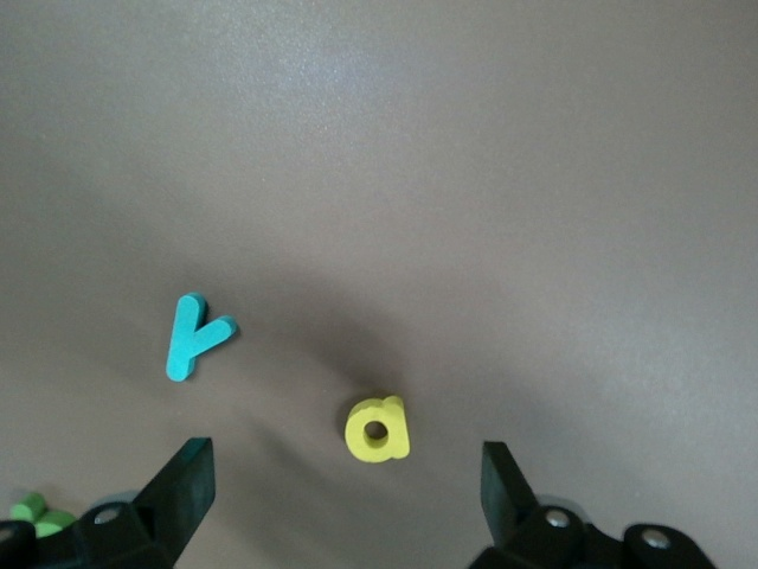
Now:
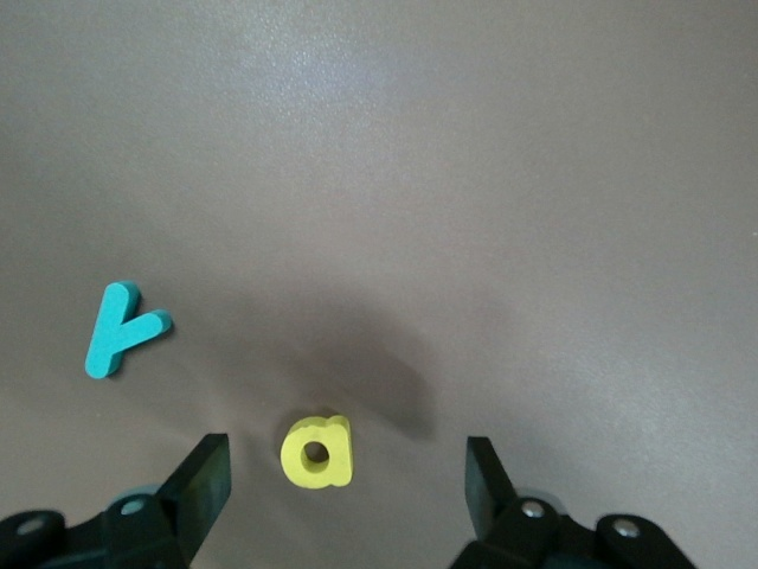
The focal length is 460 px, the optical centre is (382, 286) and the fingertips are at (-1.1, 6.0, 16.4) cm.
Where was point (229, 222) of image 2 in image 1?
[280, 231]
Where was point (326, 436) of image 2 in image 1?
[384, 415]
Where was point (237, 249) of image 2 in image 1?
[289, 255]
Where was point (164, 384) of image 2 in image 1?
[235, 382]
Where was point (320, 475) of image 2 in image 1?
[381, 450]
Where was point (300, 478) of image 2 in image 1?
[363, 454]
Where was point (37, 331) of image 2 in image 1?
[120, 344]
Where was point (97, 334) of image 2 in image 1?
[174, 342]
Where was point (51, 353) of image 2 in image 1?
[134, 363]
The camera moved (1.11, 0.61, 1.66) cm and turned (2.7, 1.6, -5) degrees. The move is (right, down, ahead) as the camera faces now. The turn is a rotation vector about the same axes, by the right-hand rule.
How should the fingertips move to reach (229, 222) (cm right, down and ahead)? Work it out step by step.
Same point in image 1: (280, 231)
Lens distortion: small
Corrected for the turn = (280, 231) rotated by (-2.7, -1.6, 5) degrees = (271, 243)
Disparity in x = 271 - 229 = 42 px
Pixels from centre = 271 - 382 = -111 px
Depth = (focal length * move right - pixels from centre * move ahead) / disparity = (460 * 1.11 - (-111) * 1.66) / 42 = (510.6 - (-184.26)) / 42 = 694.86 / 42 = 16.5 cm
Right of the camera = (x - centre x) * depth / focal length = (229 - 382) * 16.5 / 460 = -5.5 cm
Down from the camera = (y - centre y) * depth / focal length = (222 - 286) * 16.5 / 460 = -2.3 cm
Offset = (right, down, depth) - fingertips = (-5.5, -2.3, 16.5) - (-1.1, 6.0, 16.4) = (-4.4, -8.3, 0.1) cm
Would the fingertips close on that exact spot? no
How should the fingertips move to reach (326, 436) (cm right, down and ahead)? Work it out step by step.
Same point in image 1: (384, 415)
Lens distortion: small
Corrected for the turn = (384, 415) rotated by (-2.7, -1.6, 5) degrees = (359, 438)
Disparity in x = 359 - 326 = 33 px
Pixels from centre = 359 - 382 = -23 px
Depth = (focal length * move right - pixels from centre * move ahead) / disparity = (460 * 1.11 - (-23) * 1.66) / 33 = (510.6 - (-38.18)) / 33 = 548.78 / 33 = 16.6 cm
Right of the camera = (x - centre x) * depth / focal length = (326 - 382) * 16.6 / 460 = -2.0 cm
Down from the camera = (y - centre y) * depth / focal length = (436 - 286) * 16.6 / 460 = 5.4 cm
Offset = (right, down, depth) - fingertips = (-2.0, 5.4, 16.6) - (-1.1, 6.0, 16.4) = (-0.9, -0.6, 0.2) cm
Would the fingertips close on that exact spot? yes
